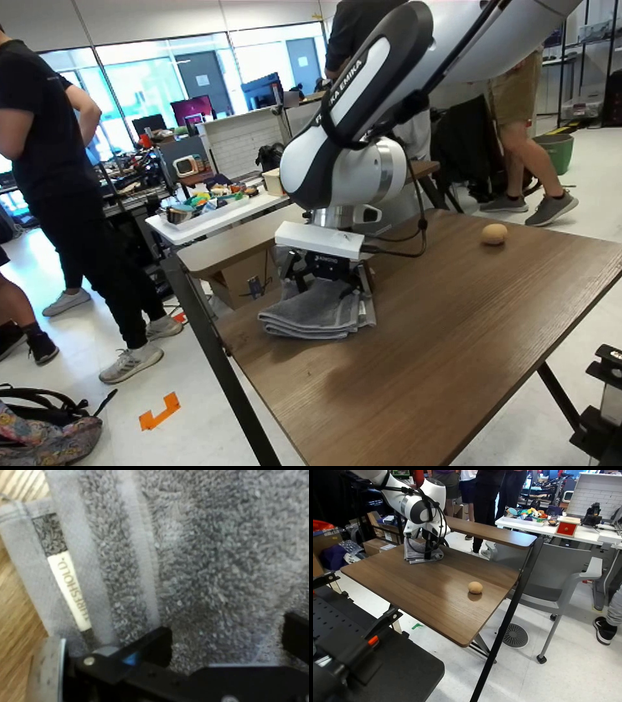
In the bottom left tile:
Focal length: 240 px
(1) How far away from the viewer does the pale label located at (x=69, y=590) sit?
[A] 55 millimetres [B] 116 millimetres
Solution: [B]
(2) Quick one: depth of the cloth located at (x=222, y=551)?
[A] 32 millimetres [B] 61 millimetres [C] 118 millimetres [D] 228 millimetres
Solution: [C]
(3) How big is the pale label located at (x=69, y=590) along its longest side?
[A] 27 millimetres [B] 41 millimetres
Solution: [B]
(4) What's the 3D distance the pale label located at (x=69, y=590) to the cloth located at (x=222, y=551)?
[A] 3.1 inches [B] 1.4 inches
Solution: [A]
